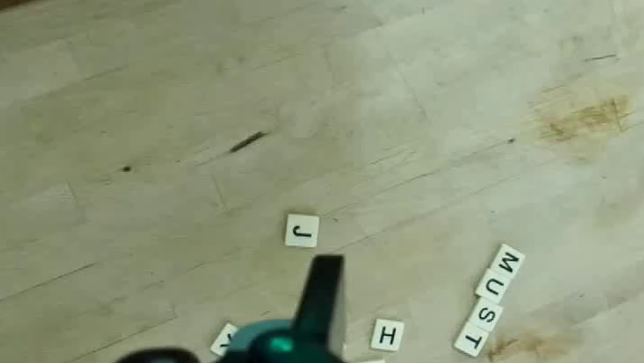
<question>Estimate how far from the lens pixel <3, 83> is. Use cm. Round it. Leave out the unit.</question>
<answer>37</answer>
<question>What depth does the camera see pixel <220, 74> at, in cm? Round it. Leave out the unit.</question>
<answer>39</answer>
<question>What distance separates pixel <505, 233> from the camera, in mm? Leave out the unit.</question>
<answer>426</answer>
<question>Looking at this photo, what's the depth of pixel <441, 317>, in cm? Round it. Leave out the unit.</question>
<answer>43</answer>
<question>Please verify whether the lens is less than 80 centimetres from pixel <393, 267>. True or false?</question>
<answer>true</answer>
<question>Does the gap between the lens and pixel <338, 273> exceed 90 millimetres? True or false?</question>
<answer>true</answer>
